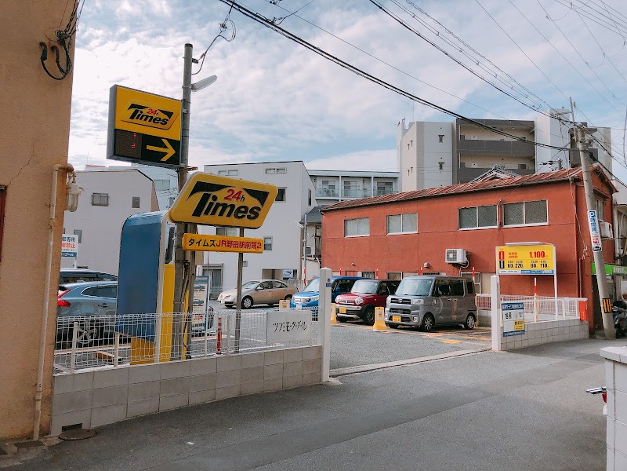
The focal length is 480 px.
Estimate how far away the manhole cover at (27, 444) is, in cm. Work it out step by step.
Opposite edges: (15, 444), (43, 443)
True span ~ 29.6 cm
Span in the image = sqrt((43 - 15)**2 + (444 - 443)**2) = 28 px
Depth = focal length * true span / span in the image = 480 * 29.6 / 28 = 507.4 cm
